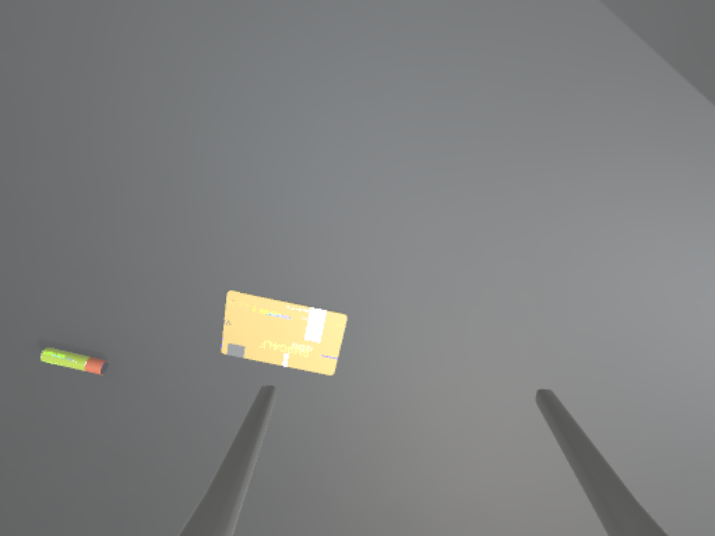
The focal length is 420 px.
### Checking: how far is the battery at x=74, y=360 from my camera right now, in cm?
30.8 cm

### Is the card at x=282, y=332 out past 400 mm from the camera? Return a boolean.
False

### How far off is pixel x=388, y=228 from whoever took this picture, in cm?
26.9 cm

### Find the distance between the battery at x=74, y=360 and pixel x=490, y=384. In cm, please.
31.0 cm

